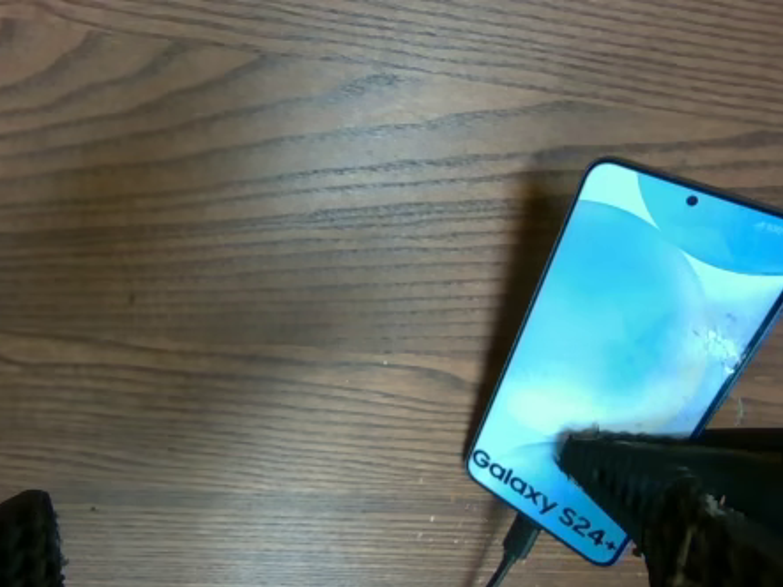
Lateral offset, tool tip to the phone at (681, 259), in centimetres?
11.7 centimetres right.
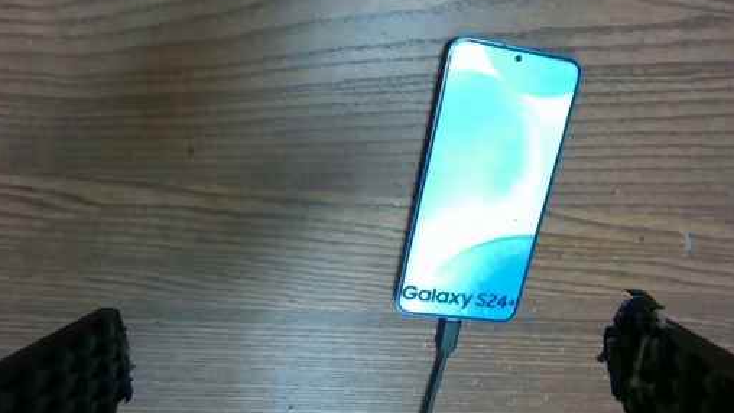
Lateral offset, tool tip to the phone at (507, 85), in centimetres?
8.0 centimetres right.
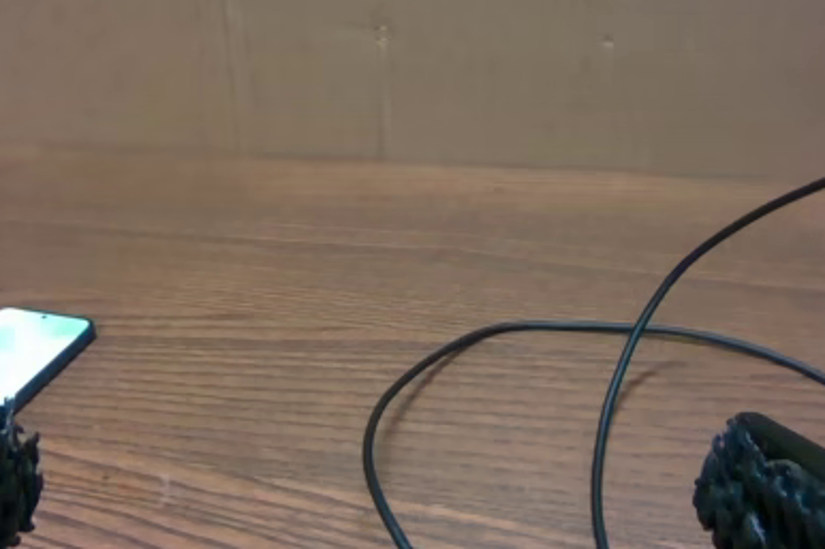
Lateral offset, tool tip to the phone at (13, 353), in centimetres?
22.0 centimetres left.
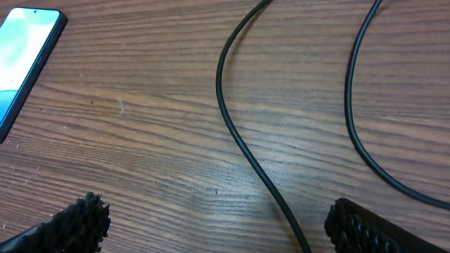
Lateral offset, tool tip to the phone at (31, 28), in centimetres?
21.4 centimetres left.
